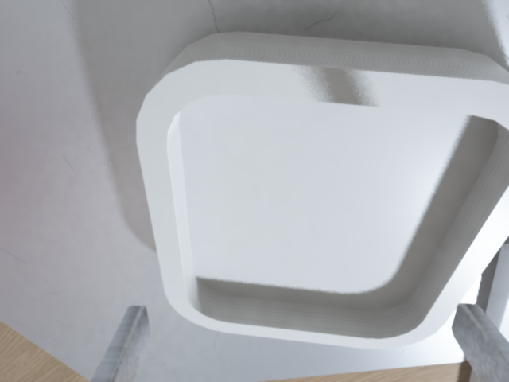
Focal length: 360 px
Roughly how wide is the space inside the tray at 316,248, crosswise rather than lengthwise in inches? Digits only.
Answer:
4
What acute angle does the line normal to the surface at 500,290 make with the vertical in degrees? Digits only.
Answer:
90
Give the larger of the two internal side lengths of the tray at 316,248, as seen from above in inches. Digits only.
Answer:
4
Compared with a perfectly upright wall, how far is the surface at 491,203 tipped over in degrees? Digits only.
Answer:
1
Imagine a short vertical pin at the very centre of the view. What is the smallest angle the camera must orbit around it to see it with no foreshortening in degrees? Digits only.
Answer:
50
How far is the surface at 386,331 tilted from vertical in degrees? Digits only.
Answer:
0
